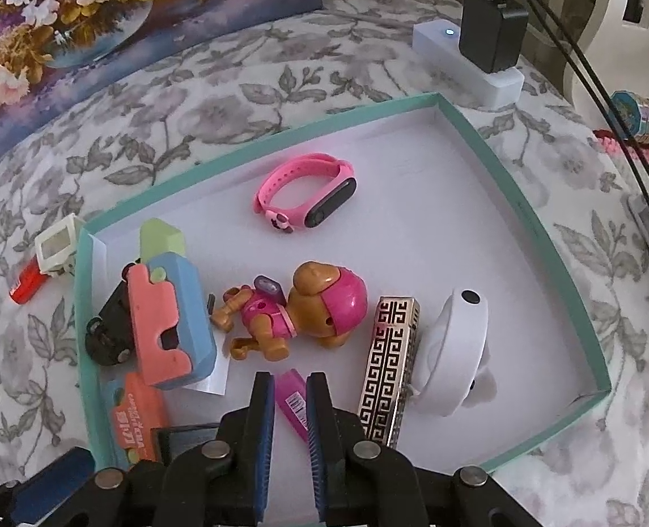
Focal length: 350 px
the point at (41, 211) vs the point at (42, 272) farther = point at (41, 211)
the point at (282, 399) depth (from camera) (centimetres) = 17.3
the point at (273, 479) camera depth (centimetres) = 16.3
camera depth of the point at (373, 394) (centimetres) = 16.3
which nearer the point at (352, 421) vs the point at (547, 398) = point at (352, 421)
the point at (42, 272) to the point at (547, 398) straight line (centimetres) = 37.0
